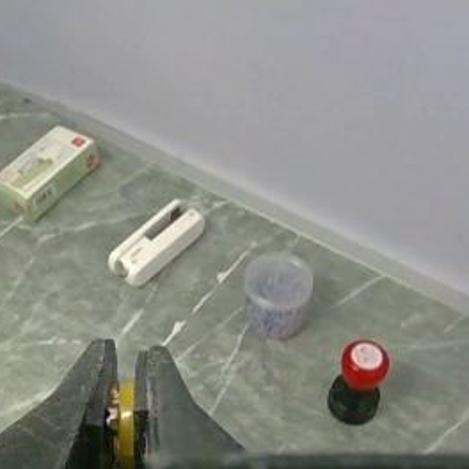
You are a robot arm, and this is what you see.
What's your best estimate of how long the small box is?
Around 0.115 m long.
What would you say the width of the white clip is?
Looks like 0.044 m.
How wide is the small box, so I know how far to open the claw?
Just about 0.062 m.
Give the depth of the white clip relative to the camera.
Estimated at 0.689 m.
